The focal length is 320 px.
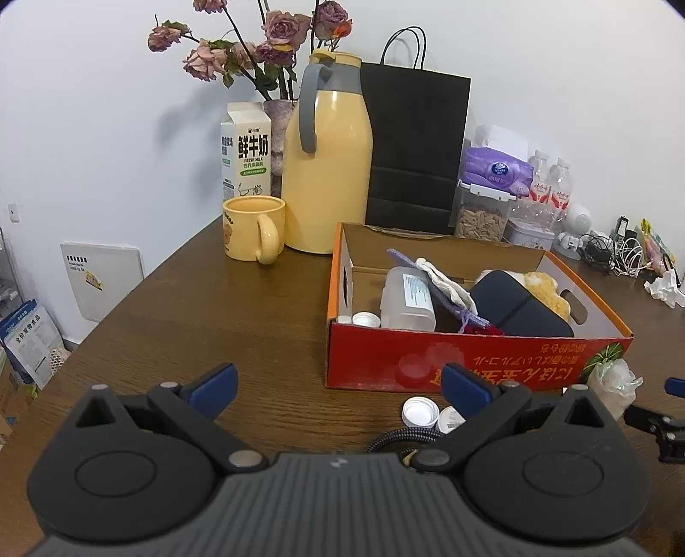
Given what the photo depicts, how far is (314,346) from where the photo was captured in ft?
1.006

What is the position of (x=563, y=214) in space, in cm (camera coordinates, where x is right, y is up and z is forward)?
(52.5, 17.0, 60.6)

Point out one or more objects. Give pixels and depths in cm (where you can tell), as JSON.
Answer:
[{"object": "clear bottle", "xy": [406, 300]}, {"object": "dark case", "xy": [518, 304], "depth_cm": 30.2}, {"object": "yellow jug", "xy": [327, 172], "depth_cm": 43.1}]

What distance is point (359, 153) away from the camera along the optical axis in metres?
0.437

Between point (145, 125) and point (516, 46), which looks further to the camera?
point (145, 125)

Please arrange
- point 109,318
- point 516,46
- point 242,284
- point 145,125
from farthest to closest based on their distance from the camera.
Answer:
point 145,125
point 516,46
point 242,284
point 109,318

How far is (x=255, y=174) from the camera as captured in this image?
1.733 ft

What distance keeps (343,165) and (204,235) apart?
0.916 ft

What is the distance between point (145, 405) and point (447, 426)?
0.211 meters

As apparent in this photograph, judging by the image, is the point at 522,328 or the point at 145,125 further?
the point at 145,125

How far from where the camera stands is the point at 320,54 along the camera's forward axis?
0.348 metres

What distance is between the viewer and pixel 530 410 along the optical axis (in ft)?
0.257

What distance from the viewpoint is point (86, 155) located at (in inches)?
26.54

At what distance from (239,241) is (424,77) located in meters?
0.427

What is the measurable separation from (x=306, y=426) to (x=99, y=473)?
196 millimetres

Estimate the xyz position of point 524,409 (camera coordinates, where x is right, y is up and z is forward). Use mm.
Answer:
(55, -37, 78)

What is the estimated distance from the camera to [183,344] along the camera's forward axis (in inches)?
11.36

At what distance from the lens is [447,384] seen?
0.130m
